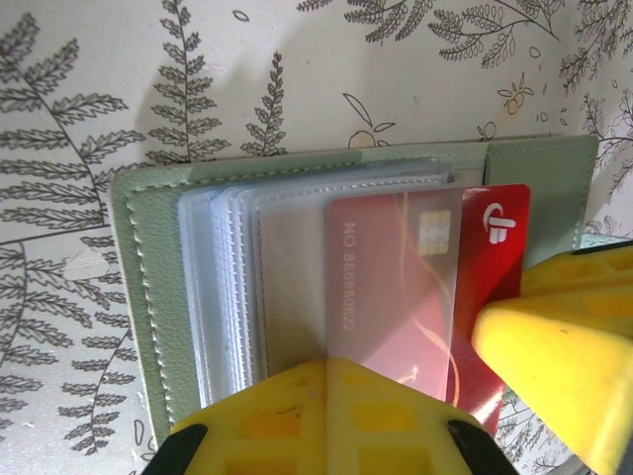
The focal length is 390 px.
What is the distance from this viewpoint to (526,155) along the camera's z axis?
0.129 meters

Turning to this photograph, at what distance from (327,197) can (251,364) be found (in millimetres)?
39

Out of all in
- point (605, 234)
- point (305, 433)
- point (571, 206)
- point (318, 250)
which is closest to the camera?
point (305, 433)

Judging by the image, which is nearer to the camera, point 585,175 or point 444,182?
point 444,182

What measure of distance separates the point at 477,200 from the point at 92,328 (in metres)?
0.090

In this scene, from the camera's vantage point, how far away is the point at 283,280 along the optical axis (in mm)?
79

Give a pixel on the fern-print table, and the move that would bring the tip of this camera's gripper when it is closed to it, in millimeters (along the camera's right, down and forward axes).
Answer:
[89, 89], offset (-42, -60, -28)

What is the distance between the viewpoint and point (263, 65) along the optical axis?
81 millimetres

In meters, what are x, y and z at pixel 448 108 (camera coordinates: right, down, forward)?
(0.038, -0.038, 0.112)

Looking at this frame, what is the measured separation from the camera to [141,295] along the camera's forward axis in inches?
3.07

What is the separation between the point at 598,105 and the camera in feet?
0.513

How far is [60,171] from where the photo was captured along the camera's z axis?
0.220 feet

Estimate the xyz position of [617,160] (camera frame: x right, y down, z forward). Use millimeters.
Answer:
(139, -36, 178)

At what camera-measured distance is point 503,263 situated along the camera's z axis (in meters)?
0.101

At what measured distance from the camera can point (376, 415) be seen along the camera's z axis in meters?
0.072

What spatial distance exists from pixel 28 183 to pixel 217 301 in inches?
1.54

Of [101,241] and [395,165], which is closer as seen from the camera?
[101,241]

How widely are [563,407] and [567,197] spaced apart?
9.6 cm
